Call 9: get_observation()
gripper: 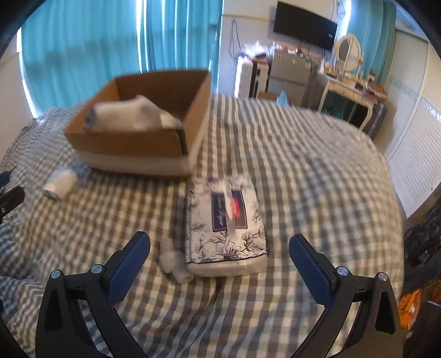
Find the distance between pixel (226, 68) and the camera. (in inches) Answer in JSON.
{"result_in": 64.7}
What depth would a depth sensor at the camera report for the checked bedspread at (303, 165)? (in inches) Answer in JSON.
{"result_in": 10.9}
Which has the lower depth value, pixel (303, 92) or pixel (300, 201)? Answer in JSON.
{"result": "pixel (300, 201)"}
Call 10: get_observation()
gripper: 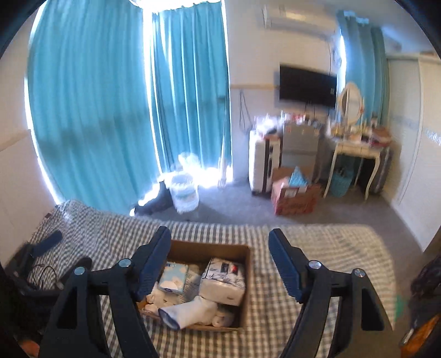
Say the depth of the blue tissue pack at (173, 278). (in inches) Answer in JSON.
{"result_in": 12.6}
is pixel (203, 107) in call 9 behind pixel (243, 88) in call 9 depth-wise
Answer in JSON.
{"result": false}
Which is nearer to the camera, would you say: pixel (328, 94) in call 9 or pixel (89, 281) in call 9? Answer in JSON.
{"result": "pixel (89, 281) in call 9"}
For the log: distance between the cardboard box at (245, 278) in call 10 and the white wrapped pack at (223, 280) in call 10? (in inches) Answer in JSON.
{"result_in": 2.0}
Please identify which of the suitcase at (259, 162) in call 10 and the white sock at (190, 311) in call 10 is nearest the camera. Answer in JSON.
{"result": "white sock"}
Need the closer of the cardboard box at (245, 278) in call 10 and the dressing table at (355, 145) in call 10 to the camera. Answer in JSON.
{"result": "cardboard box"}
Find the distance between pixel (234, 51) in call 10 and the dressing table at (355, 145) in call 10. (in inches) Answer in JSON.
{"result_in": 66.0}
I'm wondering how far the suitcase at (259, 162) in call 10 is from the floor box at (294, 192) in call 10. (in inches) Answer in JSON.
{"result_in": 18.7}
